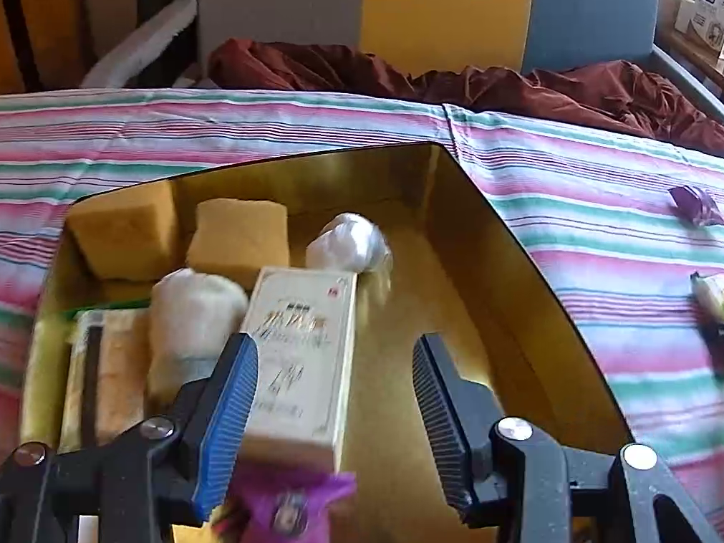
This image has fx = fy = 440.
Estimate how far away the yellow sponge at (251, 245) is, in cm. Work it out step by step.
True span ≈ 6.1 cm
Edges: (191, 242), (288, 247)
Span in the image = √((288 − 191)² + (247 − 242)²) = 97 px
Distance from the camera = focal length × true span / span in the image = 440 × 6.1 / 97 = 27.7 cm
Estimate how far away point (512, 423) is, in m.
0.07
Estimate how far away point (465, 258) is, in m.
0.30
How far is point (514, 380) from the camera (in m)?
0.23
